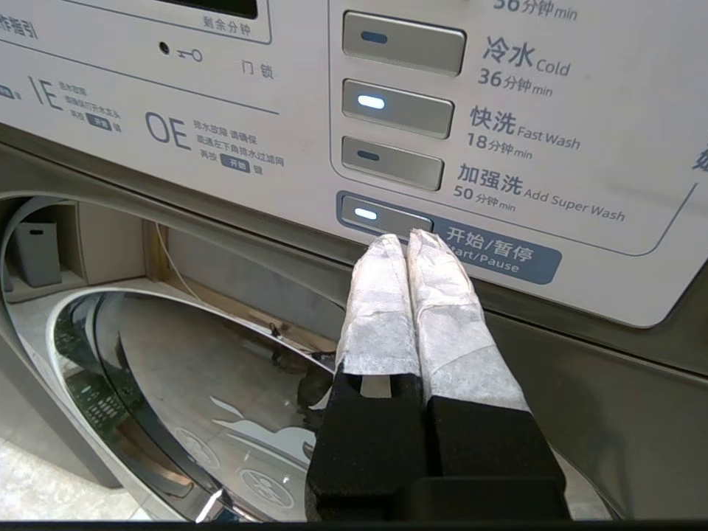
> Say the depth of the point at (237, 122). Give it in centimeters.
15.1 cm
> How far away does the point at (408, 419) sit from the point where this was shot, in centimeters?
7.6 cm
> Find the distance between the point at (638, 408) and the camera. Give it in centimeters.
16.4 cm
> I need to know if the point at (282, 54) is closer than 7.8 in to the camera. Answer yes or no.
yes
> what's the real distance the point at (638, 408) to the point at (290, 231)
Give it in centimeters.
13.8 cm
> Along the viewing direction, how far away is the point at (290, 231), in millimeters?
173 mm
